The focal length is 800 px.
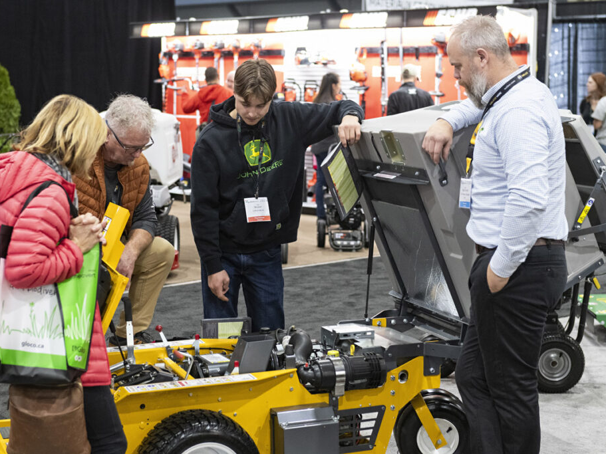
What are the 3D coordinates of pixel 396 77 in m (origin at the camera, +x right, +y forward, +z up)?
(1.21, 10.31, 1.94)

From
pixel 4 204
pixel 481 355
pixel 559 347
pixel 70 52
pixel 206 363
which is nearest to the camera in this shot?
pixel 4 204

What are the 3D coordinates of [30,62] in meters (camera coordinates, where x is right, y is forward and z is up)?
(-4.98, 14.50, 3.00)

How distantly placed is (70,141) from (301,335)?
1.30 metres

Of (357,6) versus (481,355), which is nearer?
(481,355)

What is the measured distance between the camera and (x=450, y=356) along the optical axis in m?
3.00

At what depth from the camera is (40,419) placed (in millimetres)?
2127

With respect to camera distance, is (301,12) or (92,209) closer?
(92,209)

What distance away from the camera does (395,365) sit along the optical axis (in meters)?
2.97

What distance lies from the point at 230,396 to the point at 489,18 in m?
1.51

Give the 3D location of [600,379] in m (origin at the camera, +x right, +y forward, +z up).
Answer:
(1.63, 4.39, -0.84)

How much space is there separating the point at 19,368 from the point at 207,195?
136 centimetres

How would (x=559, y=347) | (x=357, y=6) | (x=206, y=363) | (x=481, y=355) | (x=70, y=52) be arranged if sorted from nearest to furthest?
1. (x=481, y=355)
2. (x=206, y=363)
3. (x=559, y=347)
4. (x=70, y=52)
5. (x=357, y=6)

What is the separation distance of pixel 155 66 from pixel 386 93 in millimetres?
6669

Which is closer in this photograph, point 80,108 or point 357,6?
point 80,108

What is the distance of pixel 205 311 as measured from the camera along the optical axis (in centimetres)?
353

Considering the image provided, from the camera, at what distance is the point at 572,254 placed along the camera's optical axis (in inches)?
145

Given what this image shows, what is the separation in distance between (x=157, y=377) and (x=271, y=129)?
113 centimetres

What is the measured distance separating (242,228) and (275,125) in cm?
46

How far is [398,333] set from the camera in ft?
11.0

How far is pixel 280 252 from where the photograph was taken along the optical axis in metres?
3.55

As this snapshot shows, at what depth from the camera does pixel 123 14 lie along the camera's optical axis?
15.3m

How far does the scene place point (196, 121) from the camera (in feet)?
40.8
